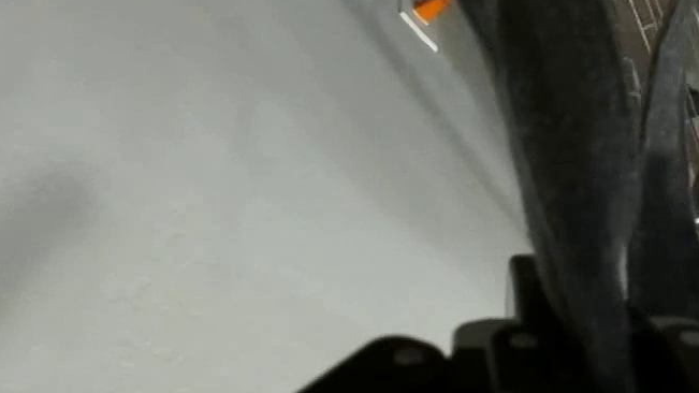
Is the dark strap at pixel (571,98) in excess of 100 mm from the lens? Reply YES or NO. YES
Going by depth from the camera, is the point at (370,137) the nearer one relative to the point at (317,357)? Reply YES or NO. NO
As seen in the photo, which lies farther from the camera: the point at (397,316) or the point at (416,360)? the point at (397,316)
